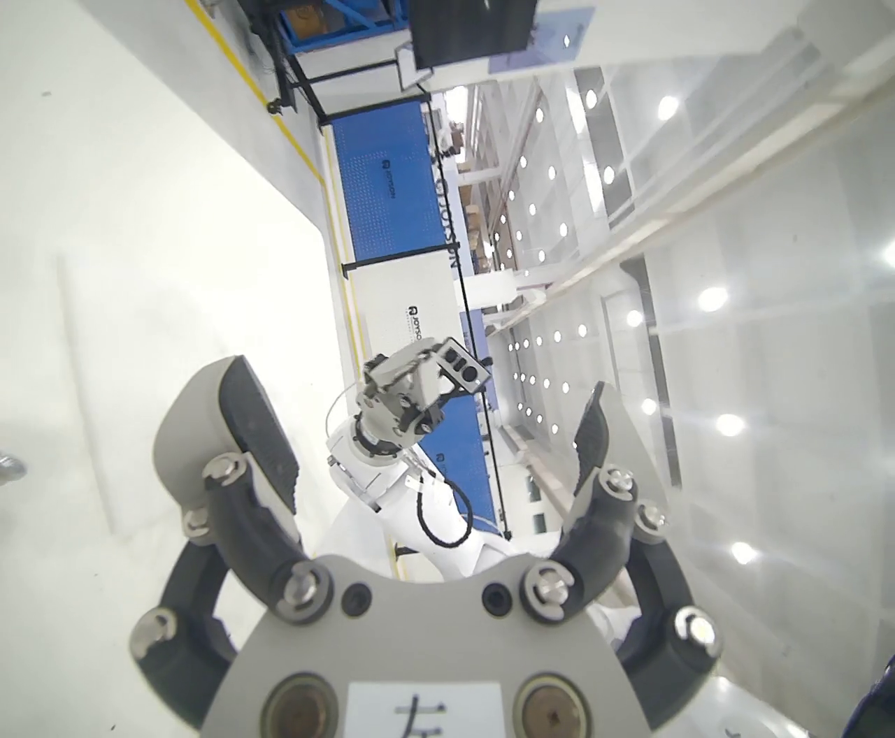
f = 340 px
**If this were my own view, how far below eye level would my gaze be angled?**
Approx. 0°.

